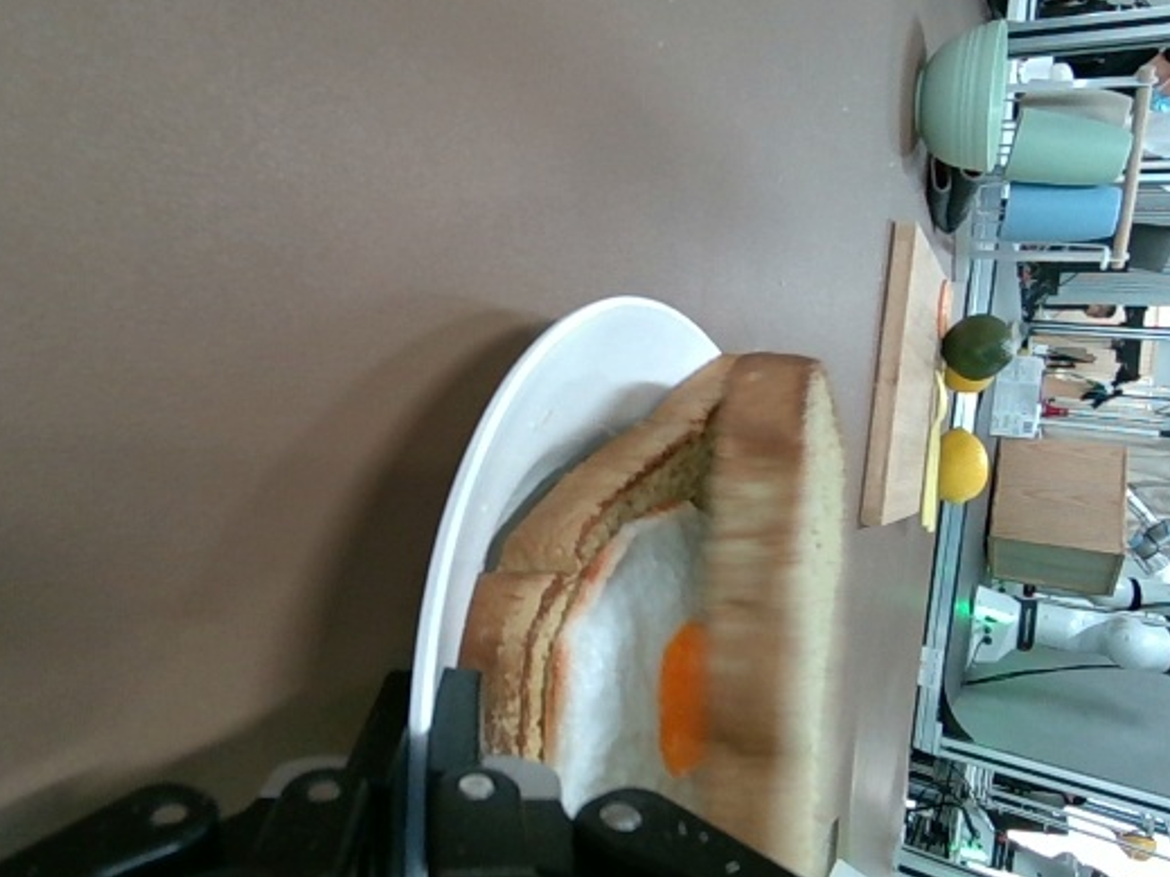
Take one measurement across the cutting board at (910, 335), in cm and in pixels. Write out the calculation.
Actual span ≈ 23.5 cm
Opposite edges: (890, 522), (921, 233)
Apparent span = √((921 - 890)² + (522 - 233)²) = 291 px
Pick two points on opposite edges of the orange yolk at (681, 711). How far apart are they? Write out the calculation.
Actual span ≈ 3.2 cm
Opposite edges: (680, 774), (683, 625)
Apparent span = √((683 - 680)² + (774 - 625)²) = 149 px
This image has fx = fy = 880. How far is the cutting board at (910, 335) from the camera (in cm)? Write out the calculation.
Depth = focal length × actual span / apparent span = 880 × 23.5 / 291 = 71.1 cm
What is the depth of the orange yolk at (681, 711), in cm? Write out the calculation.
Depth = focal length × actual span / apparent span = 880 × 3.2 / 149 = 18.9 cm
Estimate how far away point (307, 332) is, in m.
0.156
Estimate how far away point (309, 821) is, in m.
0.110
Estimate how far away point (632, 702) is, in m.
0.187
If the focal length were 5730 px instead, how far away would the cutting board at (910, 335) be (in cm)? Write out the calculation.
Depth = focal length × actual span / apparent span = 5730 × 23.5 / 291 = 462.7 cm
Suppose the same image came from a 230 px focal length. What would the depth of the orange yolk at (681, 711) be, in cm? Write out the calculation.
Depth = focal length × actual span / apparent span = 230 × 3.2 / 149 = 4.9 cm
